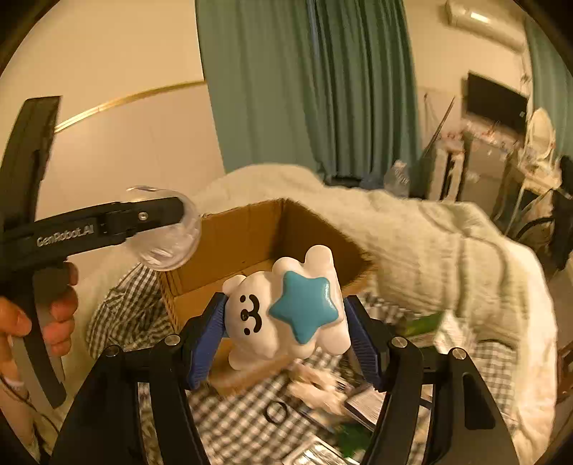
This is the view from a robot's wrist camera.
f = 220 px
The distance between the camera and the open cardboard box near [251, 236] comes out to 42.5cm.
In camera coordinates, the white bear figurine near [251, 311] has a depth of 9.9cm.
Of point [350, 408] and point [336, 388], the one nearer the lens is point [350, 408].
Looking through the camera, point [461, 176] is about 136.5cm away.
Seen from the camera, point [248, 142] lies at a depth of 109.7cm.
In the real scene, the white bear figurine near [251, 311] and the open cardboard box near [251, 236] are separated by 33.2cm, point to point.
Of point [398, 157] and point [429, 360], the camera is closer to point [429, 360].
Between point [248, 142] and point [398, 157], the distance is 151.0cm.
